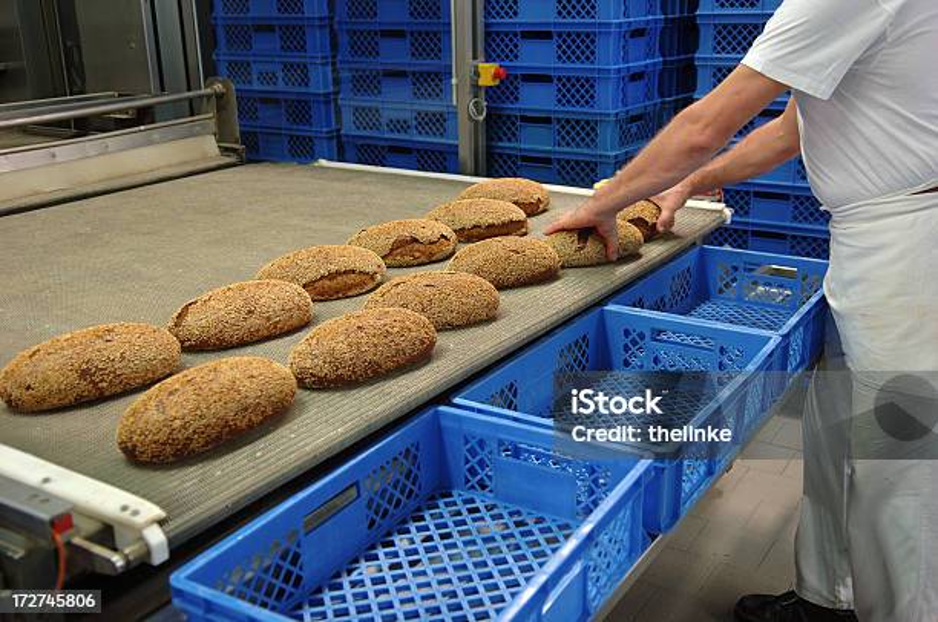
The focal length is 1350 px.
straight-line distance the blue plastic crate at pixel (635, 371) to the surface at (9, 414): 1.08 m
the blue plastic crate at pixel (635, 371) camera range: 2.44 m
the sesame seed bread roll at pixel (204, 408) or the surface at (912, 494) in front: the sesame seed bread roll at pixel (204, 408)
